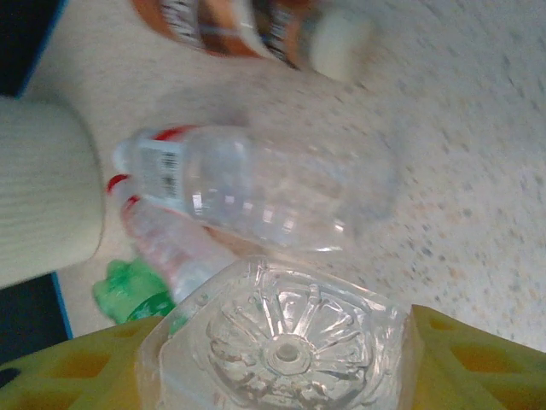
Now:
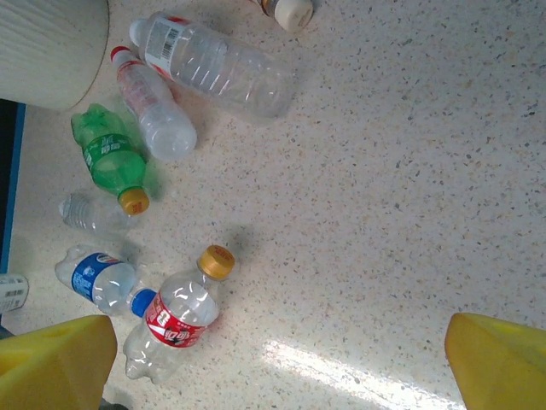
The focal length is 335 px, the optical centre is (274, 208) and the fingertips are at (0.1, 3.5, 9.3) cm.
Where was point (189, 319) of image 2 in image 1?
out of view
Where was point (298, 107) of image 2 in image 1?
[411, 194]
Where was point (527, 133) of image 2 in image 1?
out of view
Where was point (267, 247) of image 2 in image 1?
out of view
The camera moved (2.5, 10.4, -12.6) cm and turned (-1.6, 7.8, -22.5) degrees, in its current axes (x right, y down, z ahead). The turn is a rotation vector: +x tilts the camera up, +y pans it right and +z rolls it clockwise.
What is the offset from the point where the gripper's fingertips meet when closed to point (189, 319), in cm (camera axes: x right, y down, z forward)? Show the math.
In image 1: out of view, so can't triangulate
Estimated depth ~ 29.8 cm
Right of the camera = (x - centre x) * depth / focal length = (189 - 274) * 29.8 / 335 = -7.6 cm
Down from the camera = (y - centre y) * depth / focal length = (319 - 208) * 29.8 / 335 = 9.9 cm
Offset = (right, down, depth) - fingertips = (-7.6, 9.9, 29.8) - (0.1, 3.5, 9.3) = (-7.7, 6.4, 20.5) cm
Would the fingertips close on that exact spot? no
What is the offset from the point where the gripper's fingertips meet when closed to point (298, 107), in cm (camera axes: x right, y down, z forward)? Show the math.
In image 1: (411, 194)
Lens distortion: small
Corrected for the turn = (411, 194) rotated by (1.6, -7.8, 22.5) degrees = (358, 228)
Parallax in y = 228 - 107 = 121 px
Pixels from centre = 228 - 208 = 20 px
Depth = (focal length * move down - pixels from centre * move ahead) / parallax = (335 * 10.4 - 20 * (-12.6)) / 121 = (3484 - (-252)) / 121 = 3736 / 121 = 30.9 cm
Right of the camera = (x - centre x) * depth / focal length = (298 - 274) * 30.9 / 335 = 2.2 cm
Down from the camera = (y - centre y) * depth / focal length = (107 - 208) * 30.9 / 335 = -9.3 cm
Offset = (right, down, depth) - fingertips = (2.2, -9.3, 30.9) - (0.1, 3.5, 9.3) = (2.1, -12.8, 21.6) cm
Would the fingertips close on that exact spot? no
